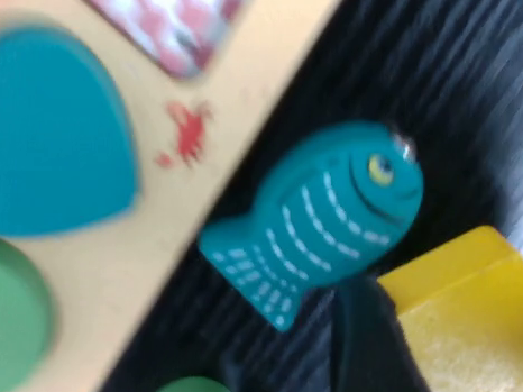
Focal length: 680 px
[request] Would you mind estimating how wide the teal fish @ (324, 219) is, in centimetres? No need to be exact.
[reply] Something like 3 cm.
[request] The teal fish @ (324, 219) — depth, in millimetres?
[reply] 128 mm.
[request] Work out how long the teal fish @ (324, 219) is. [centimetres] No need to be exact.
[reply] I'd say 4 cm.
